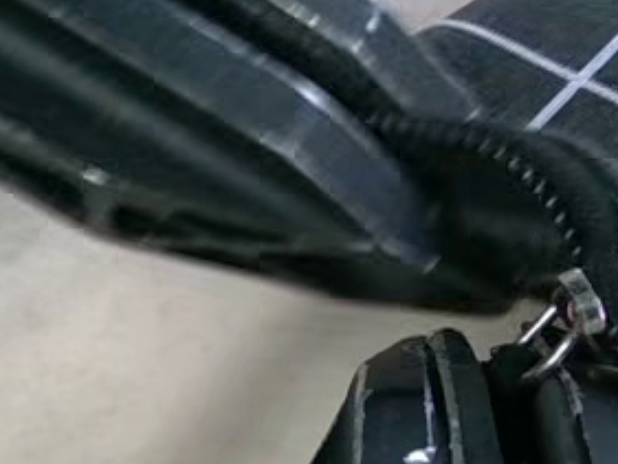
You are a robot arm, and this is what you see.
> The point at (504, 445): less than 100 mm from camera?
Yes.
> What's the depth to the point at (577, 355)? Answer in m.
0.074 m.
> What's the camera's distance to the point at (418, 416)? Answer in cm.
7.0 cm.
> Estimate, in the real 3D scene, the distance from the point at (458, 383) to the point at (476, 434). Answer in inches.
0.3 in.
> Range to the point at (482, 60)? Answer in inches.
5.5 in.
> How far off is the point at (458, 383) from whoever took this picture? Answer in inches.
2.9 in.
